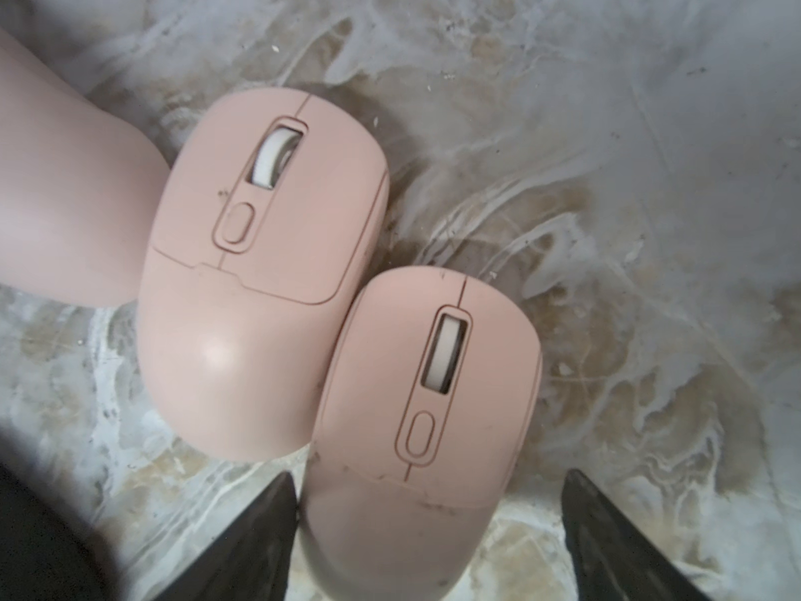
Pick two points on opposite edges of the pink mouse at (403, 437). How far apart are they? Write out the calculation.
Actual size ≈ 5.1 cm
Edges: (319, 412), (511, 470)
Apparent size = √((511 - 319)² + (470 - 412)²) = 201 px
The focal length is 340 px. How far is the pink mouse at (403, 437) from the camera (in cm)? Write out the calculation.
Depth = focal length × actual size / apparent size = 340 × 5.1 / 201 = 8.6 cm
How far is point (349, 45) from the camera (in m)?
0.11
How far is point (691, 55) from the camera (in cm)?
10.9
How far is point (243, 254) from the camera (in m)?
0.08
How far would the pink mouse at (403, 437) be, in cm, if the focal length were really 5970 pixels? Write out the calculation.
Depth = focal length × actual size / apparent size = 5970 × 5.1 / 201 = 151.5 cm
